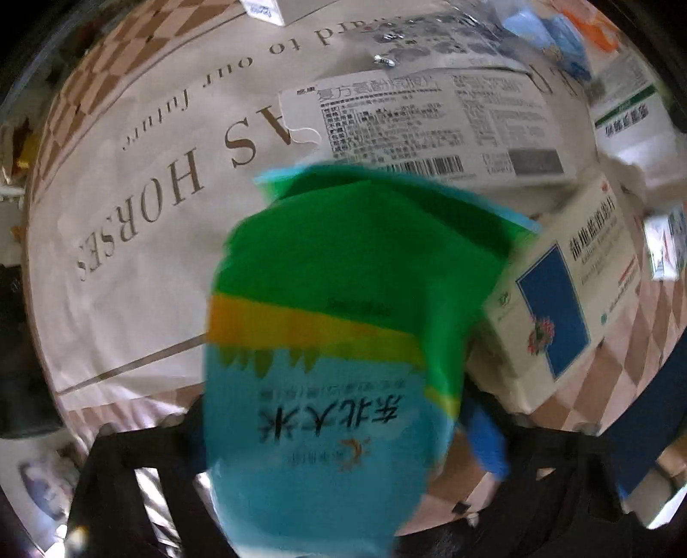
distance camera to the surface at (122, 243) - 4 inches.
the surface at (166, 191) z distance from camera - 4 inches.
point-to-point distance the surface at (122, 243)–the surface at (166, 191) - 2 inches.
